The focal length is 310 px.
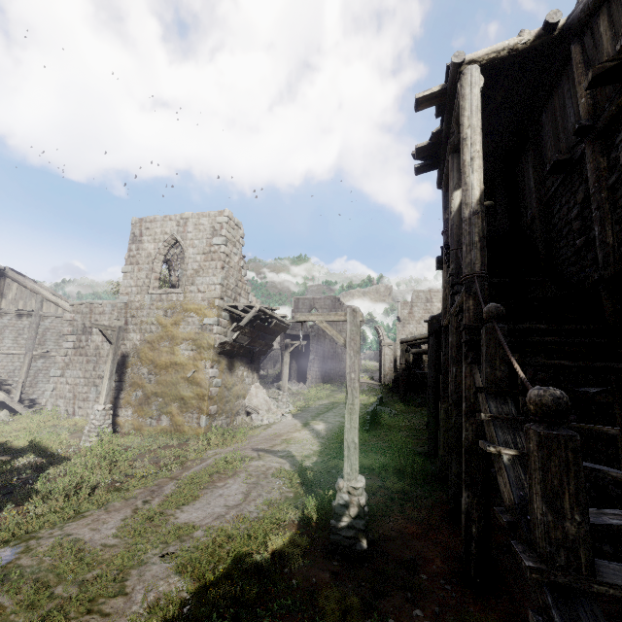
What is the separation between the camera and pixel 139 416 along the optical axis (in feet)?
49.3

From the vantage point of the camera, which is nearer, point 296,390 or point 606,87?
point 606,87

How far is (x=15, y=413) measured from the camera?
834 inches

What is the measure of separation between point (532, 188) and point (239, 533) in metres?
11.5

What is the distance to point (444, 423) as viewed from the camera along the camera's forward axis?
988 cm

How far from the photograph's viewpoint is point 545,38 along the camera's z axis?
6.77 m

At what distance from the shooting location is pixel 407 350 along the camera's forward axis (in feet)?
85.7

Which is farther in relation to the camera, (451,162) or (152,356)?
(152,356)

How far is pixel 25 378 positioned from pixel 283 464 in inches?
873

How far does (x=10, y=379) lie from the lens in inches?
851

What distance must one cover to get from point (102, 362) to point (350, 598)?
59.5 ft

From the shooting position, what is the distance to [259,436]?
46.0 feet

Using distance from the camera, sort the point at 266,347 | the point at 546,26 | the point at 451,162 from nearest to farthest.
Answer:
the point at 546,26, the point at 451,162, the point at 266,347

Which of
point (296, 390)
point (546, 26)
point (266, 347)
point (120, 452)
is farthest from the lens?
point (296, 390)

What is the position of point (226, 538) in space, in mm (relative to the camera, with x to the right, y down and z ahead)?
(-1612, 4371, 5965)

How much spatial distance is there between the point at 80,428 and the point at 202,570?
581 inches

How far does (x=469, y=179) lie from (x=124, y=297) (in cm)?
1687

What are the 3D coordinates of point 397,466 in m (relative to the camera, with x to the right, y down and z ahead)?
(2.86, 5.19, 10.35)

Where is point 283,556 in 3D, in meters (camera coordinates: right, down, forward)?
(-0.51, 4.56, 5.77)

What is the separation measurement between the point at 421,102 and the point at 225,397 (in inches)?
578

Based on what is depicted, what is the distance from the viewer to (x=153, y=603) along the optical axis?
171 inches

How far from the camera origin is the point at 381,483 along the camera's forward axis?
951 cm
